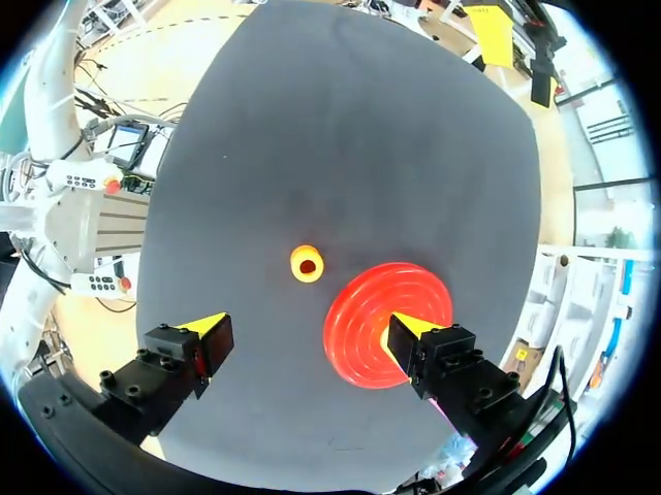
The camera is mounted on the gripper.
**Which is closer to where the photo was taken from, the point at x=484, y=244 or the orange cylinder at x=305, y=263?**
orange cylinder at x=305, y=263

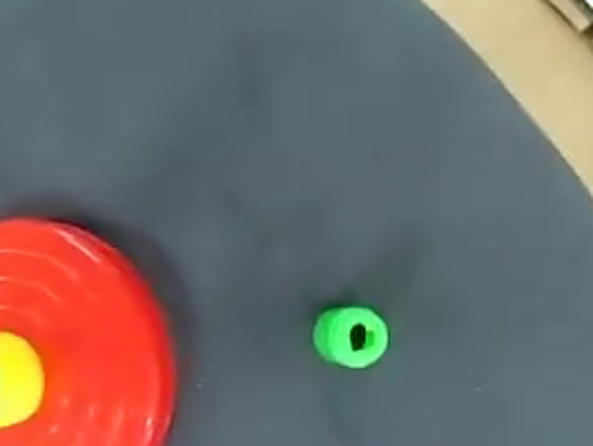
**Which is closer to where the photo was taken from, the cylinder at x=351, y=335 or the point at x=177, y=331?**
cylinder at x=351, y=335

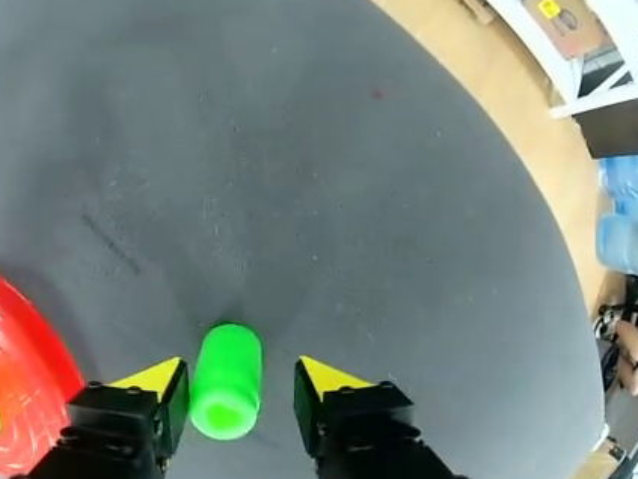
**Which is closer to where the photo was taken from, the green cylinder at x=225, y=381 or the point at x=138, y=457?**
point at x=138, y=457

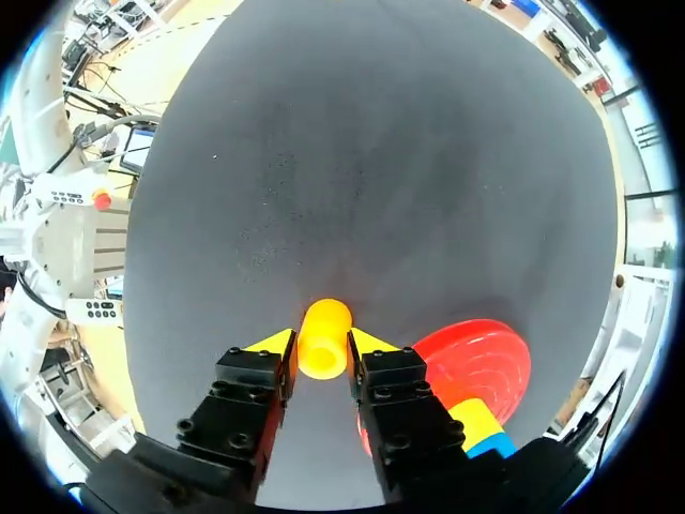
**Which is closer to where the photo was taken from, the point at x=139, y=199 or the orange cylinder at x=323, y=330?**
orange cylinder at x=323, y=330

